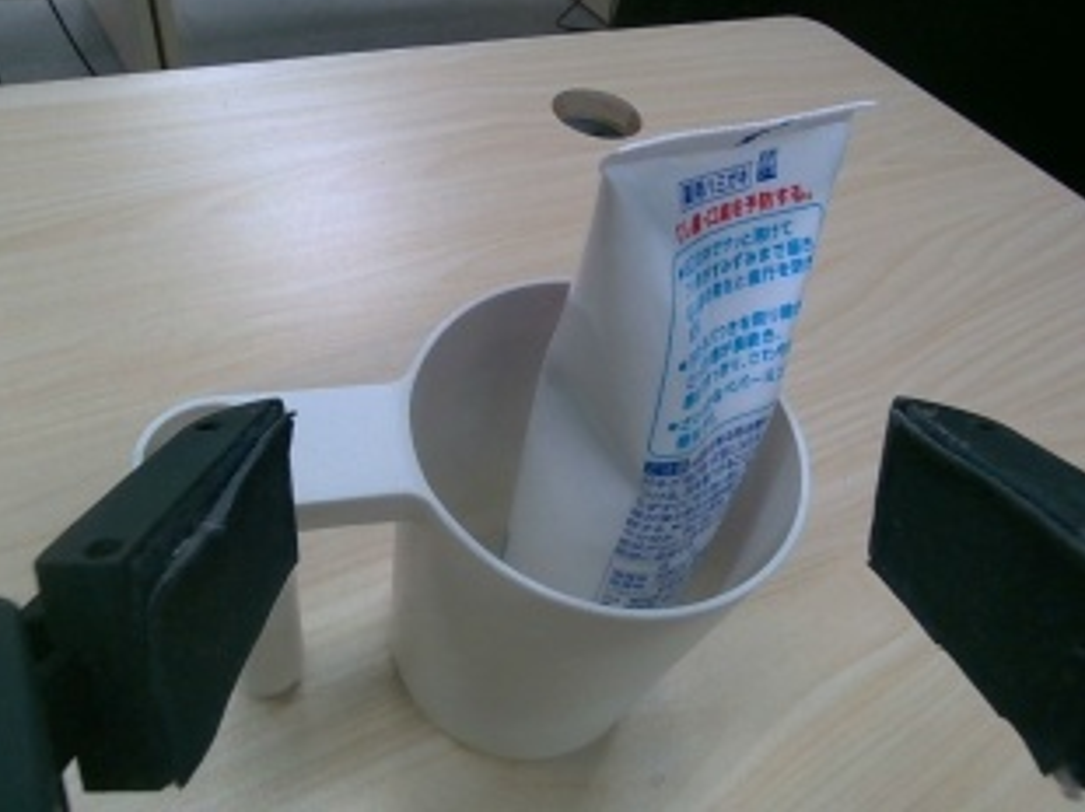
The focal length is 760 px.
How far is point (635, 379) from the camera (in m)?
0.12
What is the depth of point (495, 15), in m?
1.74
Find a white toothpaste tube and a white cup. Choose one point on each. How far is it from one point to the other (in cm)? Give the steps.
White toothpaste tube: at (666, 351), depth ≈ 11.2 cm
White cup: at (530, 663), depth ≈ 13.5 cm
Gap across the image ≈ 5.8 cm
Depth gap = 13.5 − 11.2 = 2.3 cm
Distance = √(gap across the image² + depth gap²) = √(5.8² + 2.3²) = 6.2 cm
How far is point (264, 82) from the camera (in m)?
0.37
